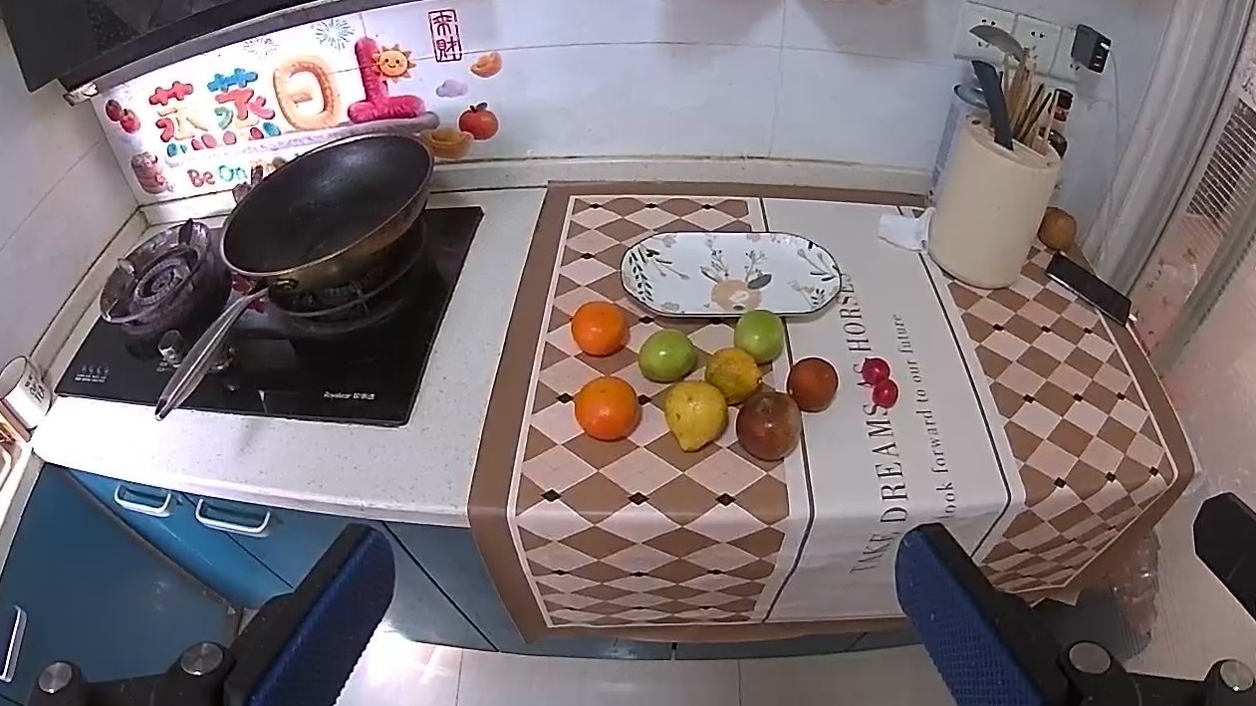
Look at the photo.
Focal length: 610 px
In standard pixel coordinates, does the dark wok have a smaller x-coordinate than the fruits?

yes

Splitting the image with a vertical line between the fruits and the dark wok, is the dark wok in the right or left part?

left

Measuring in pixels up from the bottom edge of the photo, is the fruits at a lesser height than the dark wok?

yes

